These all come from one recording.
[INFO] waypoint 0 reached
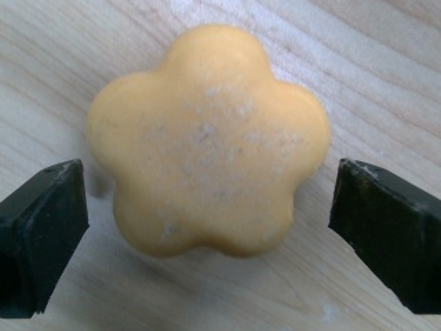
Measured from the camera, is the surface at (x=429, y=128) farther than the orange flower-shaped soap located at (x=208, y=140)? Yep
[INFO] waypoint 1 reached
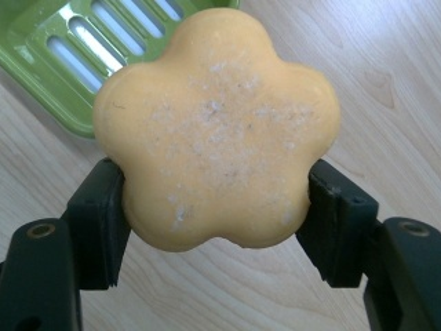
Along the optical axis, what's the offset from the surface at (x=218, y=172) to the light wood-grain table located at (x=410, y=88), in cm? ~18.1 centimeters
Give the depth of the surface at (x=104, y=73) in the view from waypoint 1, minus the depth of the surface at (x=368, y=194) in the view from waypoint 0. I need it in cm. 8.5 centimeters
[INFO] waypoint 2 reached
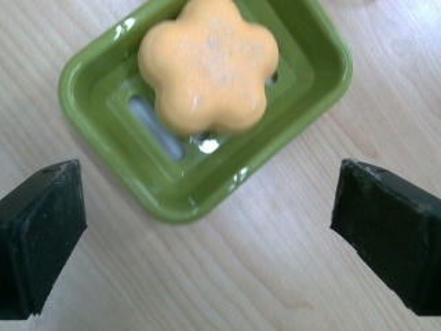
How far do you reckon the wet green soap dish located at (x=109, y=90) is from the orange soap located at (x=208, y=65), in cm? ~5.4 centimeters
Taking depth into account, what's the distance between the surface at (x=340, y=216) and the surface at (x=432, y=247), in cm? ~2.9 centimeters
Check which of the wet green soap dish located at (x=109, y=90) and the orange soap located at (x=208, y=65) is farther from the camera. The wet green soap dish
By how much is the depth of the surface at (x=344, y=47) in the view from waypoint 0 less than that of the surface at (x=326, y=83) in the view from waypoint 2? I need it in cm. 4.7 centimeters
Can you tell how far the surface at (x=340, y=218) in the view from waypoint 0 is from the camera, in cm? ~9.4 centimeters
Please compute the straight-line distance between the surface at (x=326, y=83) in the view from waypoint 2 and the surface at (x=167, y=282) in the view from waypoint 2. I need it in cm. ~13.5 centimeters
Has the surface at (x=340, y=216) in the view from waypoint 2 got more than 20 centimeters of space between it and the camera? Nope
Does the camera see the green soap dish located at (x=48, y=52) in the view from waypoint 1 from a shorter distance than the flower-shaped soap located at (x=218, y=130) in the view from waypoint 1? Nope
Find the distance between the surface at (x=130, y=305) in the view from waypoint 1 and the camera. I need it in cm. ~18.0 centimeters
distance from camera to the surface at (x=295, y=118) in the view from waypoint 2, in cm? ~14.3 centimeters
